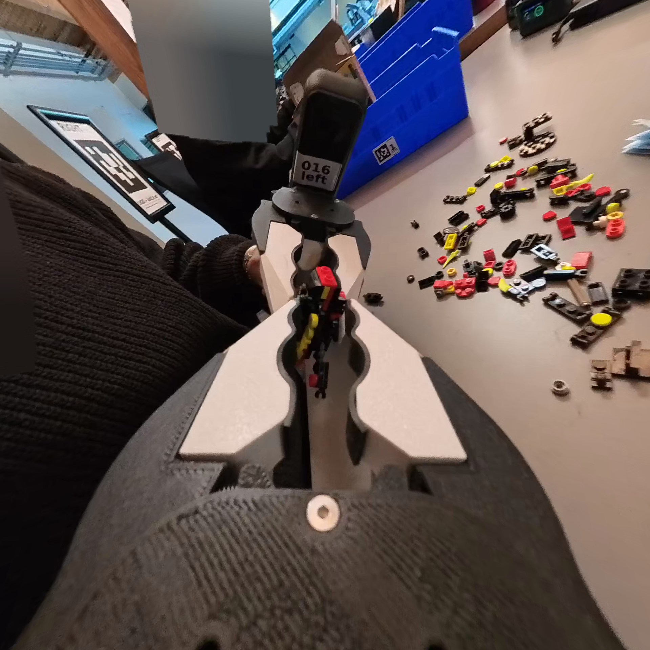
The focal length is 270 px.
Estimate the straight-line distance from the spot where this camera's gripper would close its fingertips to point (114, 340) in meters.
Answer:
0.15

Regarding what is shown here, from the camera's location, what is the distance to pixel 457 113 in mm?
433

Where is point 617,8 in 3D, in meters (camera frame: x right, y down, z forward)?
(0.380, -0.410, 0.354)

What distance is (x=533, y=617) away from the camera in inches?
1.53

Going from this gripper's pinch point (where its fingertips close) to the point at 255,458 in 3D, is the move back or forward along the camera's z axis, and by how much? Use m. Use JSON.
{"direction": "back", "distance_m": 0.087}

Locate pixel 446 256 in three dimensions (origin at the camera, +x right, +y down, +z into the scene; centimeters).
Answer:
(12.3, -7.0, 27.6)

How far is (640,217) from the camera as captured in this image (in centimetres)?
18.5

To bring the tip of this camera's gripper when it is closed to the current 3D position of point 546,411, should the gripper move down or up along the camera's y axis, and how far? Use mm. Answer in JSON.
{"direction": "down", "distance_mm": 63}

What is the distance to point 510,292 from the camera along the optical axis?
0.672ft

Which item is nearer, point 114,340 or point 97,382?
point 97,382

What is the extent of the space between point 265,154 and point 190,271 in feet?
2.54

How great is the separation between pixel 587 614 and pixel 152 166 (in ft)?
4.55

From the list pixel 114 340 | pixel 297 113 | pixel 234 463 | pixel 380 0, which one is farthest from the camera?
pixel 380 0

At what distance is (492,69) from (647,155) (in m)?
0.44

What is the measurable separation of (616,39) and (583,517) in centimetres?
52.0

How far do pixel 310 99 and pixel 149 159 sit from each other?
4.005 ft

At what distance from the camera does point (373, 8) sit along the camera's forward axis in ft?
12.36

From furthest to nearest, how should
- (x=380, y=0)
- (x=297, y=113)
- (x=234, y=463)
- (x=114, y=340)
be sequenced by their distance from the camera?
(x=380, y=0)
(x=297, y=113)
(x=114, y=340)
(x=234, y=463)

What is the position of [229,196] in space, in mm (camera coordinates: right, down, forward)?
(-370, -497, 1054)

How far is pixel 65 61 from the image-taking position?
11.189 ft

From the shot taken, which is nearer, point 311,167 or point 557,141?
point 311,167

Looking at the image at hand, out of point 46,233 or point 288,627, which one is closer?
point 288,627

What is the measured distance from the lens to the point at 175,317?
236 millimetres

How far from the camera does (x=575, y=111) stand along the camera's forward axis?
0.29 metres

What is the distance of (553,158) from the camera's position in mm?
264

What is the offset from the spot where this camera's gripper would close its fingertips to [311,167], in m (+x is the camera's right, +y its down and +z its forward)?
(-0.011, -0.119, 0.079)

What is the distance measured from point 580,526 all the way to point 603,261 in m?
0.16
